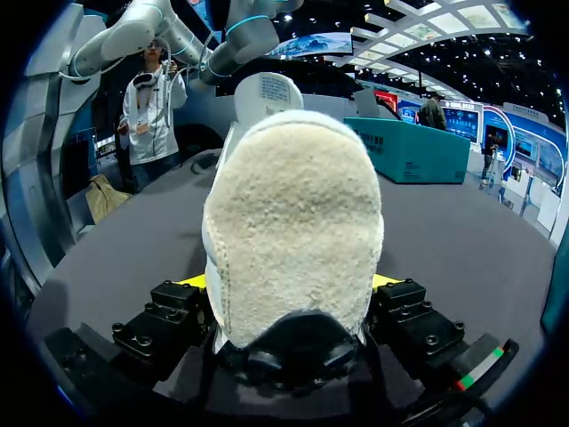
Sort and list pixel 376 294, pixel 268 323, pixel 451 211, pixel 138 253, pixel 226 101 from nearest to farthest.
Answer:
pixel 268 323 < pixel 376 294 < pixel 138 253 < pixel 451 211 < pixel 226 101

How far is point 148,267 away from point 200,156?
2.229ft

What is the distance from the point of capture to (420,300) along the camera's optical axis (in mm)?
63

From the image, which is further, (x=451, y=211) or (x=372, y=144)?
(x=372, y=144)

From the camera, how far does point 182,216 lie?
252 millimetres

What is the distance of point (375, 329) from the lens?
0.071 m

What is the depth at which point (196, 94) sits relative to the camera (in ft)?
6.743

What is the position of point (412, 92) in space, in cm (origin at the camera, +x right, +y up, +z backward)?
(368.7, 336.5, -394.7)

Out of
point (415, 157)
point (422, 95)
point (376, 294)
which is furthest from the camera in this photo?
point (422, 95)

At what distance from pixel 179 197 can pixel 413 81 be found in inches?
259.47

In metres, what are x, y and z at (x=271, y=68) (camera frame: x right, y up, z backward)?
(-0.238, 1.866, -2.089)

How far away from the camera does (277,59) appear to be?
6.684 feet

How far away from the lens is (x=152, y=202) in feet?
0.983

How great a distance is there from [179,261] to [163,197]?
0.225 meters

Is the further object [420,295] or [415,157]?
[415,157]

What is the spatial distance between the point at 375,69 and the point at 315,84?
3.348 metres

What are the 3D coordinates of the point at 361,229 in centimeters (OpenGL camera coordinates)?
(2.4, -0.8, -5.9)

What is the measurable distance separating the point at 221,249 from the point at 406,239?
0.213 meters

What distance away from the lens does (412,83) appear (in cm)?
390.9

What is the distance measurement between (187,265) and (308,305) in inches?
6.00

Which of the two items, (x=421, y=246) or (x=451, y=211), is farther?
(x=451, y=211)

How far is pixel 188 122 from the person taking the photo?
7.119 ft

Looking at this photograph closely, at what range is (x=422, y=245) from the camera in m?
0.177
